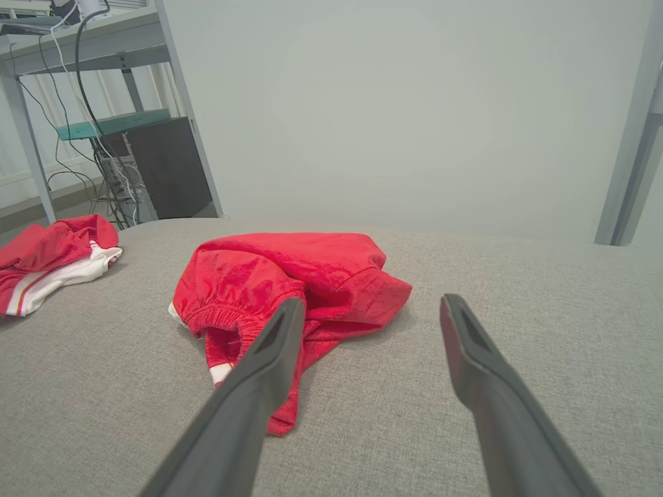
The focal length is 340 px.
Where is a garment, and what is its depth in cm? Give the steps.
Pixel: (285, 275)
Edge pixels: (211, 375), (340, 233)
Apparent size = √((340 − 211)² + (375 − 233)²) = 192 px
Physical size ≈ 14.8 cm
Depth = focal length × physical size / apparent size = 340 × 14.8 / 192 = 26.2 cm
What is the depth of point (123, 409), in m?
0.242
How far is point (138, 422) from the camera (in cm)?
23.3
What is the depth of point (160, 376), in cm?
26.2
